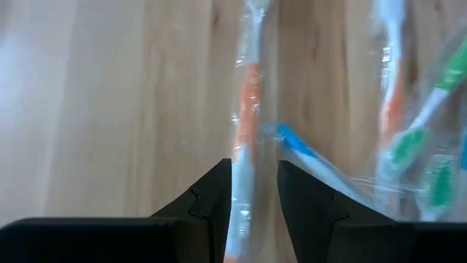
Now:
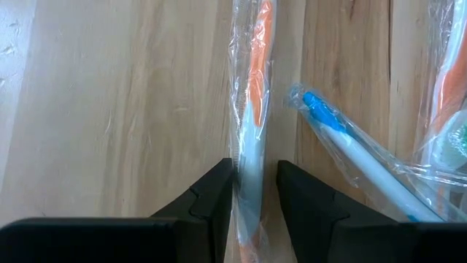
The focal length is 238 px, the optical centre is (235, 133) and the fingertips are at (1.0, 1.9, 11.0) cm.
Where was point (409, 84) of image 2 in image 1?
[363, 114]
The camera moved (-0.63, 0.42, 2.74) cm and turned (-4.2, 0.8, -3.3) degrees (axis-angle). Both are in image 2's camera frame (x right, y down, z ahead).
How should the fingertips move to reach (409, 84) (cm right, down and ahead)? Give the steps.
In image 1: (363, 114)
Lens distortion: small
Corrected for the turn = (363, 114) rotated by (4.2, -0.8, 3.3) degrees = (361, 104)
Disparity in x = 361 - 409 = -48 px
Pixels from centre = 361 - 235 = 126 px
Depth = (focal length * move right - pixels from centre * move ahead) / disparity = (238 * (-0.63) - 126 * 2.74) / (-48) = (-149.94 - 345.24) / (-48) = -495.18 / (-48) = 10.3 cm
Right of the camera ≈ 7.7 cm
Down from the camera ≈ -2.2 cm
Offset = (right, down, depth) - fingertips = (7.7, -2.2, 10.3) - (1.0, 1.9, 11.0) = (6.7, -4.1, -0.7) cm
Is that point where the fingertips would close? no
